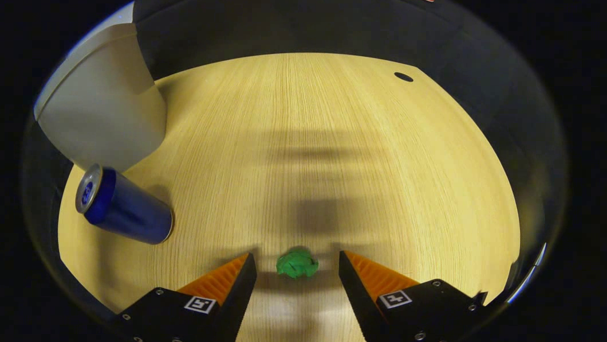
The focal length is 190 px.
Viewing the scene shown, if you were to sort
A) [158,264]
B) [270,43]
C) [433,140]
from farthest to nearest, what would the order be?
[270,43]
[433,140]
[158,264]

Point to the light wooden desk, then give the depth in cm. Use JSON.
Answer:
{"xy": [323, 139], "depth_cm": 20.3}

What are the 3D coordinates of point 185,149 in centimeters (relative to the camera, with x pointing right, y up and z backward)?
(-14.7, 3.3, -19.6)

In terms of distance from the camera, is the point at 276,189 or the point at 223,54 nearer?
the point at 276,189

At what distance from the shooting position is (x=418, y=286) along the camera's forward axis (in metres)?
0.067

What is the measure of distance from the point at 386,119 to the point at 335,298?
9.47 inches

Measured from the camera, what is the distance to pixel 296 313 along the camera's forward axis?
114 mm

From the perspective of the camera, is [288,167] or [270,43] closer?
[288,167]

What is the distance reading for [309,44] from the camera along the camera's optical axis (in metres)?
0.304

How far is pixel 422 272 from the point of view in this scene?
129mm

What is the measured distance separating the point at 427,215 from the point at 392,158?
8.3 cm

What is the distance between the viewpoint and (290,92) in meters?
0.248

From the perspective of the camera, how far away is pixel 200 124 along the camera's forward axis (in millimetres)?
218

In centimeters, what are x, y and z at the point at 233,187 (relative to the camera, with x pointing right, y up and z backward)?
(-6.9, -1.9, -17.2)

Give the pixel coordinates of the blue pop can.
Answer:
(122,205)

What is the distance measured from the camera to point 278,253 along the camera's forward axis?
0.143 m

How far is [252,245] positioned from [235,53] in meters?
0.426

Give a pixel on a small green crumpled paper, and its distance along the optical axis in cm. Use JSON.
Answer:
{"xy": [297, 265], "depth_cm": 12.7}

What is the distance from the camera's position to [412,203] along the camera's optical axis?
0.548ft

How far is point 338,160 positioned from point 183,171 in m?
0.175
